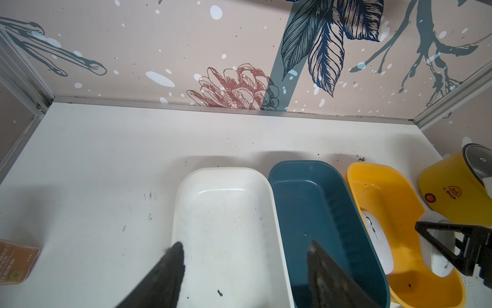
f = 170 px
You're trying to reach the white oblong plastic box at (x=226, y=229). Move left or right?
Left.

You're trying to reach the dark teal plastic tub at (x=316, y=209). Move left or right?
Right.

What is the depth gap between the gripper fingertips and the white oblong plastic box, along the approach direction only, in metres?
0.162 metres.

find the forward offset of the dark teal plastic tub from the fingertips along the gripper's pointing direction
(in metres)
0.221 metres.

